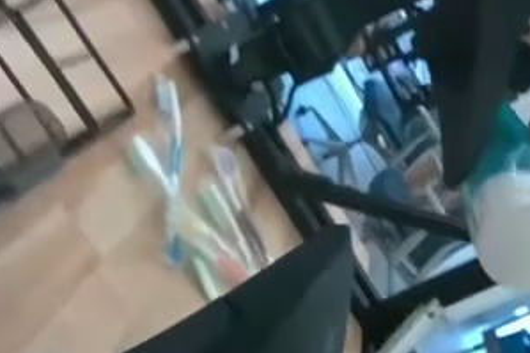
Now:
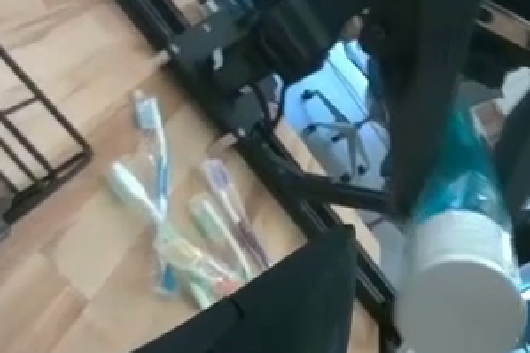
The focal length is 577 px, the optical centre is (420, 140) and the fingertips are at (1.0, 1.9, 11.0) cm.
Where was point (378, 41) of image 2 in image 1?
[429, 42]
